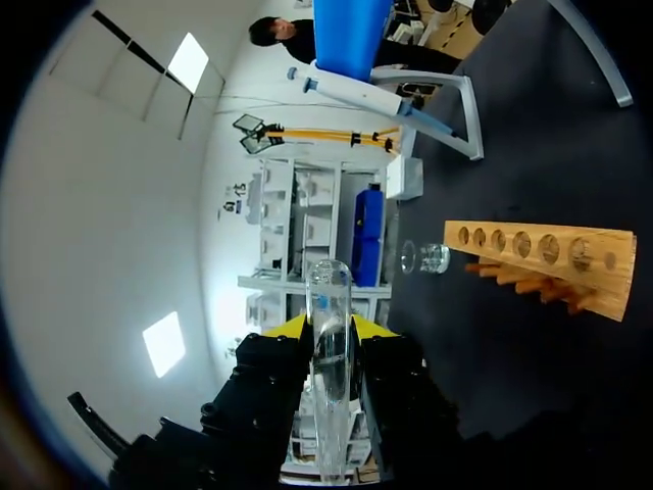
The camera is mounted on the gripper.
sensor-to-point at <316, 232> distance	1.87 m
the point at <267, 225> compared to the point at <234, 290>, nearer	the point at <267, 225>
the point at <463, 130> depth estimate	0.31 m
3D dist the point at <271, 115> to the point at <202, 214>	1.50 m
